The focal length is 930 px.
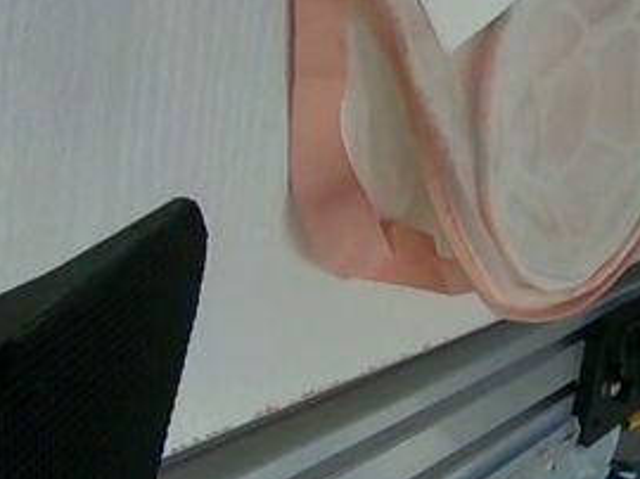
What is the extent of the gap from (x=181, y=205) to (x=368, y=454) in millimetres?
220

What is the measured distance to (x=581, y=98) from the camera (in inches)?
14.33

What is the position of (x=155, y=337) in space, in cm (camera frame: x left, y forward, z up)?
(2.2, 13.3, -1.3)

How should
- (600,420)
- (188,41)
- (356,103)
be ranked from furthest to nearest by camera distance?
(600,420), (356,103), (188,41)

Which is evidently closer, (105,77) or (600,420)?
(105,77)

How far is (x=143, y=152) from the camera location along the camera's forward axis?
0.760ft

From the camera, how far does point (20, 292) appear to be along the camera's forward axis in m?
0.112

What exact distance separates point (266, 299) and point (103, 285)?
0.549 ft

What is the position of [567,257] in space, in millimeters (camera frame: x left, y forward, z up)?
(-93, 344, -7)

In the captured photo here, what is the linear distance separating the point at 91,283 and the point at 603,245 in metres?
0.285

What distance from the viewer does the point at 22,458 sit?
9.7 centimetres

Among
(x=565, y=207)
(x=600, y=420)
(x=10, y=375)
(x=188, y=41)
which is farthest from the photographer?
(x=600, y=420)

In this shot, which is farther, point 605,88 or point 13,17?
point 605,88

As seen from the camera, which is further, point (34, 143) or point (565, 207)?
point (565, 207)

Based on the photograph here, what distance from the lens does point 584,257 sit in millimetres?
354

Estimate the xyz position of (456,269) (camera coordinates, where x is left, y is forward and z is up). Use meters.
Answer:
(-0.045, 0.305, -0.010)

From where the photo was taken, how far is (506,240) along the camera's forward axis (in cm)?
30.5

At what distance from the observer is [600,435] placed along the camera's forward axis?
0.504 metres

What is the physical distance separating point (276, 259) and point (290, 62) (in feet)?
0.190

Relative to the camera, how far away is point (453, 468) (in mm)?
401

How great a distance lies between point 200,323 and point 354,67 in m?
0.084

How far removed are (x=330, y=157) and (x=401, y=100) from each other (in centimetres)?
3.3

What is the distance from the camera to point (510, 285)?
1.024 feet
